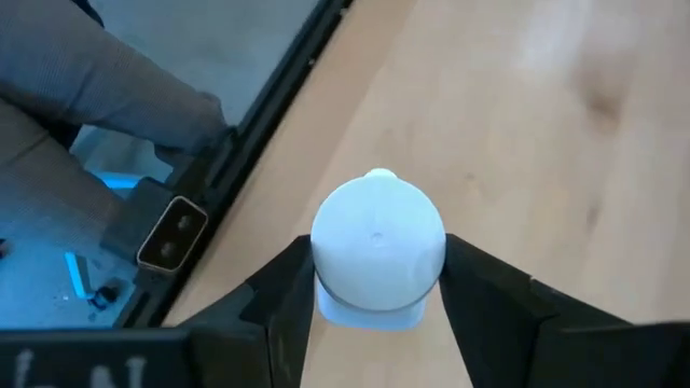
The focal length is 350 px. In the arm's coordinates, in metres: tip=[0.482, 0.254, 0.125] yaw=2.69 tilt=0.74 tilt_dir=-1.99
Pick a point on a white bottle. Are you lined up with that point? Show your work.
White bottle: at (377, 226)
Spot straight below the gripper: (377, 253)
Error right in the image ≈ 0.000 m
Error up in the image ≈ 0.005 m
Image right, in the arm's axes = (cos(yaw), sin(yaw)) = (cos(2.69), sin(2.69)) = (-0.900, 0.436)
Image up, in the arm's axes = (-sin(yaw), cos(yaw)) = (-0.436, -0.900)
Move = error right * image right + error up * image up = 0.000 * (-0.900, 0.436) + 0.005 * (-0.436, -0.900) = (-0.002, -0.005) m
Target = tip + move = (0.482, 0.254) + (-0.002, -0.005) = (0.480, 0.249) m
Distance to move = sqrt((-0.002)^2 + (-0.005)^2) = 0.005 m
Lined up (within 0.02 m)? 0.005 < 0.02, so yes
